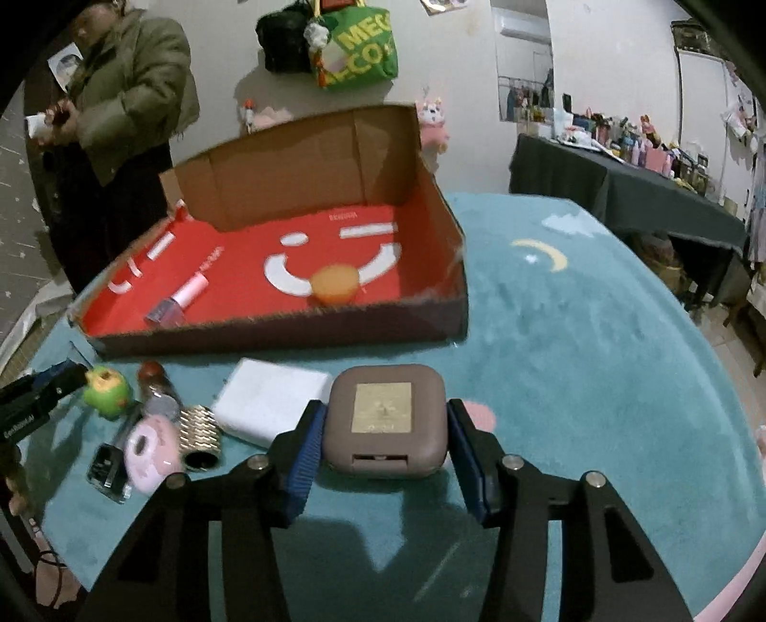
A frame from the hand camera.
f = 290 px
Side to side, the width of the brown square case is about 46 mm.
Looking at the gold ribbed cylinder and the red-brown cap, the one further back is the red-brown cap.
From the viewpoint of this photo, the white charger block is 138 mm away.
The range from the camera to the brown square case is 103 mm.
